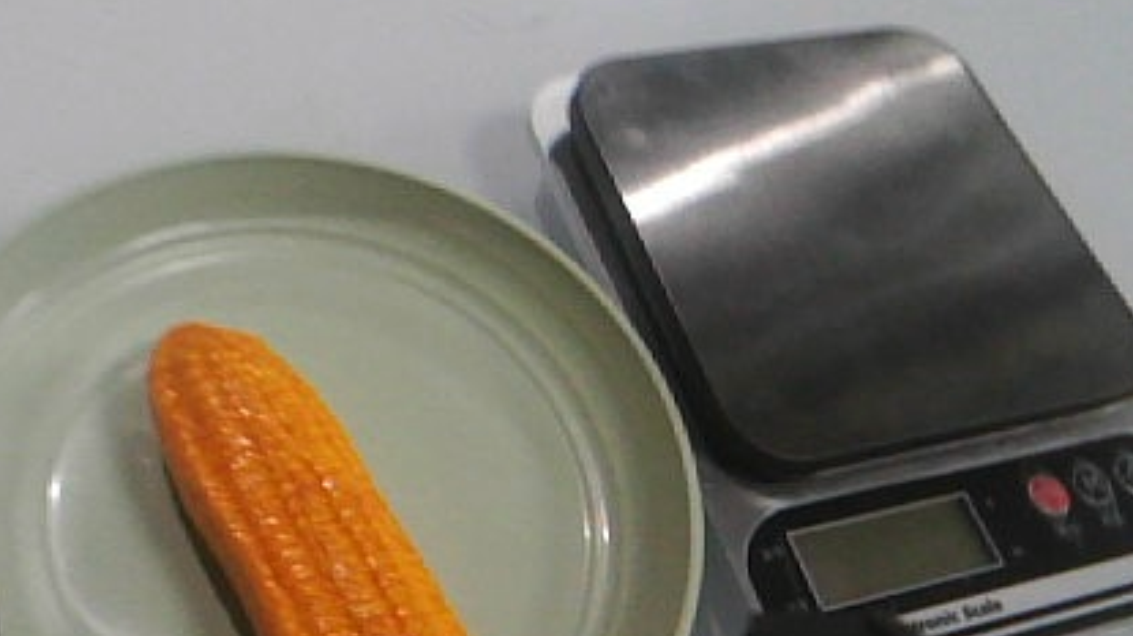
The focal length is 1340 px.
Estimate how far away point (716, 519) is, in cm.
33.8
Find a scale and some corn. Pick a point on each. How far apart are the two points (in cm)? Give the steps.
Scale: at (885, 290), depth: about 36.9 cm
Corn: at (323, 571), depth: about 28.9 cm
Offset across the image: about 16.5 cm
Depth offset = 36.9 - 28.9 = 8.0 cm
Distance = sqrt(offset across the image^2 + depth offset^2) = sqrt(16.5^2 + 8.0^2) = 18.3 cm
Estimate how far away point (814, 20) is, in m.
0.48
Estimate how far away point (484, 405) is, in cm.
36.4
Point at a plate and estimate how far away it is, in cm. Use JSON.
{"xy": [571, 438], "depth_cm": 35.9}
